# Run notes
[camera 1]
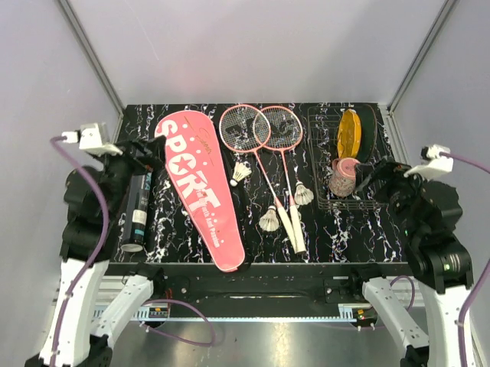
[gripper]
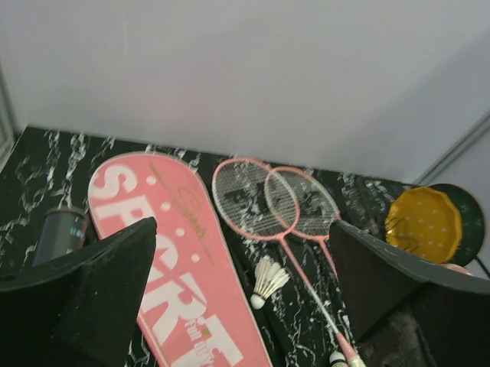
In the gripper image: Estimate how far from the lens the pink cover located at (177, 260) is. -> approximately 554 mm
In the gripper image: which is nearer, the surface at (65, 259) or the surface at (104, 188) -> the surface at (65, 259)
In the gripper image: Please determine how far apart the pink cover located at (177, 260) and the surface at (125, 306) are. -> approximately 462 mm
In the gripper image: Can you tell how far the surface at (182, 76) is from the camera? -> approximately 631 mm
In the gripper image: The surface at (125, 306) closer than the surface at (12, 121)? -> yes
